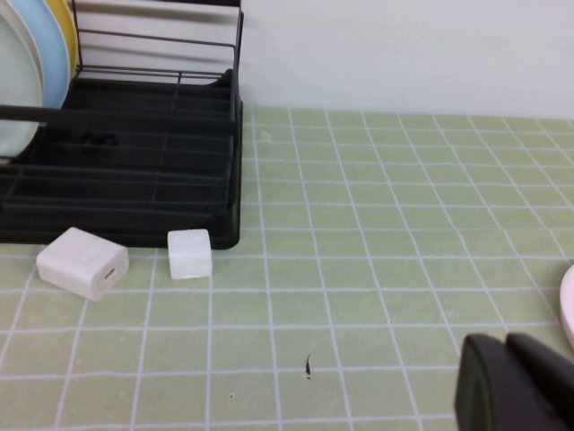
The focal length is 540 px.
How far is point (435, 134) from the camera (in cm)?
70.3
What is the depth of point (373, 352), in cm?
42.7
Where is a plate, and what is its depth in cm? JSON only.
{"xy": [37, 13], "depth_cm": 48.5}
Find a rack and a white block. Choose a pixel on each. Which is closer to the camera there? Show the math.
Rack: at (136, 161), depth ≈ 55.6 cm
White block: at (84, 264), depth ≈ 42.8 cm
Depths: 42.8 < 55.6
Answer: white block
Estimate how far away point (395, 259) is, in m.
0.511
